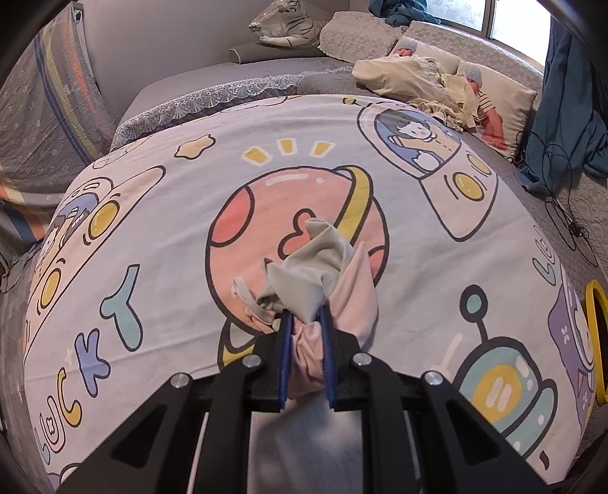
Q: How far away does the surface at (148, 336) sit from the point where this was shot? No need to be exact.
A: 5 in
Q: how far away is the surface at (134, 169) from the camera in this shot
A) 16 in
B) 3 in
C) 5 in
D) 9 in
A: D
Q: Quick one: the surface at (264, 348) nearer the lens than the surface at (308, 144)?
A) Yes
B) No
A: A
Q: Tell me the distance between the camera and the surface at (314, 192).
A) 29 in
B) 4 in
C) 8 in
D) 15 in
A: C
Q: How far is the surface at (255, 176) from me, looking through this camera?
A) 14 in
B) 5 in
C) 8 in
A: C
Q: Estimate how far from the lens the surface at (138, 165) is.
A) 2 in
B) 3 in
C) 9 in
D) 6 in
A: C
